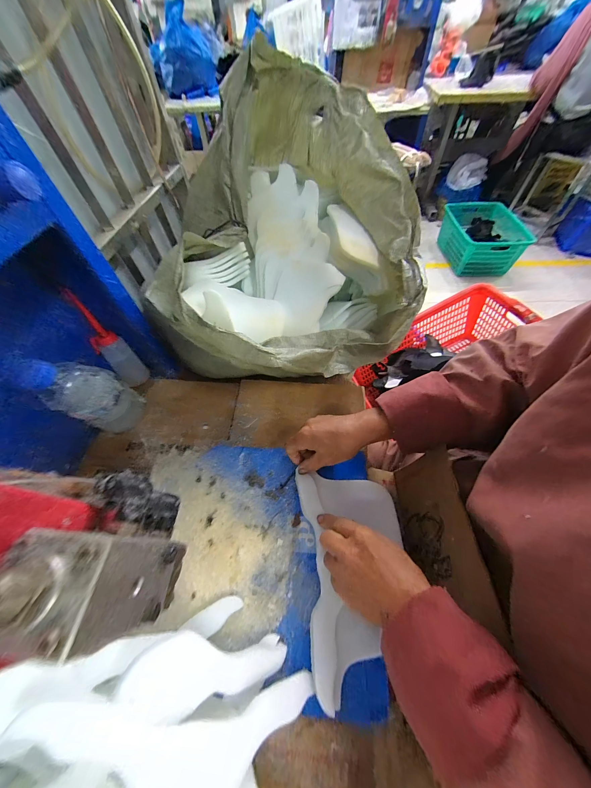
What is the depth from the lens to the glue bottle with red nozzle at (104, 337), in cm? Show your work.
Edges: (63, 290), (146, 383)
True size parallel to the image plane ≈ 22.7 cm
Size in the image = √((146 - 63)² + (383 - 290)²) = 125 px
Focal length ≈ 260 px
Depth = focal length · true size / size in the image = 260 · 22.7 / 125 = 47.2 cm
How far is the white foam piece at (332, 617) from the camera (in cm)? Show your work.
Edges: (315, 472), (335, 716)
True size parallel to the image plane ≈ 32.0 cm
Size in the image = √((335 - 315)² + (716 - 472)²) = 245 px
Depth = focal length · true size / size in the image = 260 · 32.0 / 245 = 34.0 cm
